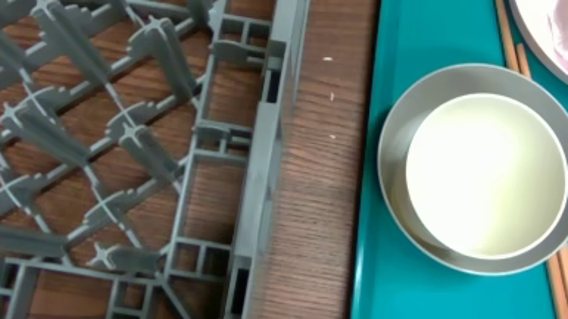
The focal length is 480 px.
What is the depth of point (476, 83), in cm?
27.8
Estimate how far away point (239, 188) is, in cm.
29.5
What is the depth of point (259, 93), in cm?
31.2
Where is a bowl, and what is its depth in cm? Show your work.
Position in the image: (470, 78)
Edge pixels: (404, 92), (559, 247)
Apparent size = sqrt((559 - 404)^2 + (247 - 92)^2) = 219 px
Physical size: about 12.0 cm
Depth = focal length * physical size / apparent size = 480 * 12.0 / 219 = 26.3 cm
